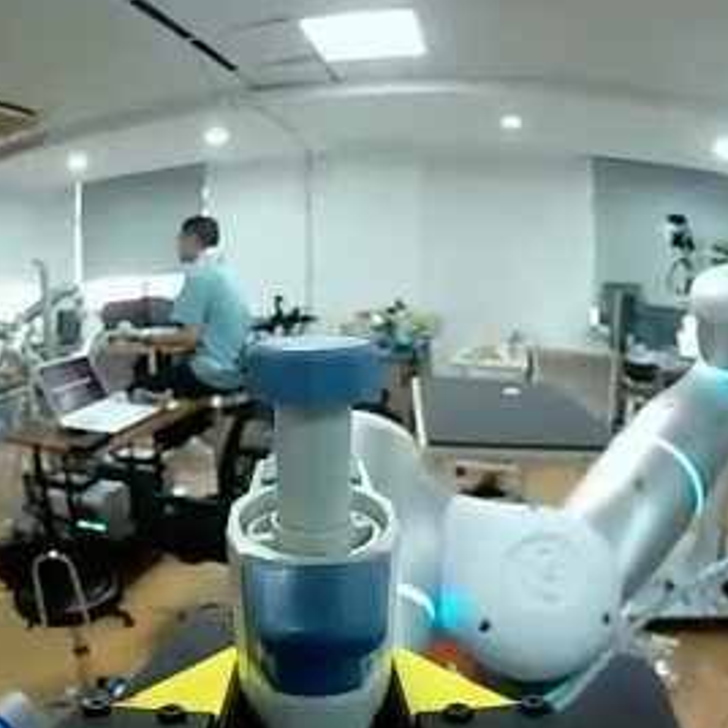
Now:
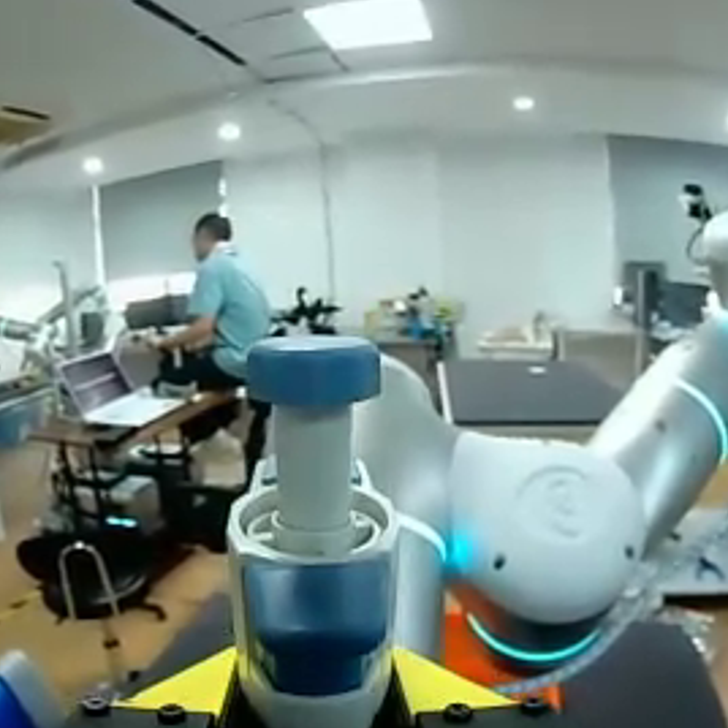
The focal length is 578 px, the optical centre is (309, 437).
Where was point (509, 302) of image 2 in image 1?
[486, 319]
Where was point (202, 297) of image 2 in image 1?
[187, 302]
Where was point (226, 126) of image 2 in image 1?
[213, 130]
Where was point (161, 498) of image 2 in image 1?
[132, 503]
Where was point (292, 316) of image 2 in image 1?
[268, 324]
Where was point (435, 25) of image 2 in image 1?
[429, 41]
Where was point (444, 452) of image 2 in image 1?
[435, 511]
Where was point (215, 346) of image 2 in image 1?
[194, 353]
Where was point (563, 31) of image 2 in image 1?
[556, 53]
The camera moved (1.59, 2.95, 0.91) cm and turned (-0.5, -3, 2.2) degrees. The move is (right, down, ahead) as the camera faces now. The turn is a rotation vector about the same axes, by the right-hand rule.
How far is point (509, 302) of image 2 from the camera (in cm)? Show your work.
Match in image 1: (486, 319)
Lens distortion: too large to triangulate
Depth ≈ 479.1 cm
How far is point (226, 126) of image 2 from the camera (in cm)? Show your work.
Match in image 1: (213, 130)
Lens distortion: too large to triangulate
Depth ≈ 414.4 cm
